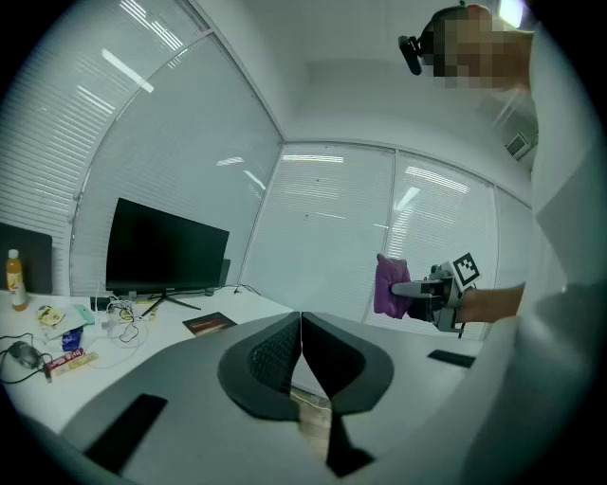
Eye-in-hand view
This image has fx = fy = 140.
[INFO] depth of the surface at x=391, y=121 (cm): 118.5
[INFO] depth excess of the surface at x=339, y=177 over the surface at x=171, y=201 (cm): 61.7
[INFO] the surface at x=352, y=330 camera depth (cm): 7.3
[INFO] dist the surface at x=259, y=178 to the surface at x=352, y=330 (cm): 147.0
[INFO] camera range to the surface at x=308, y=269 (cm): 118.0
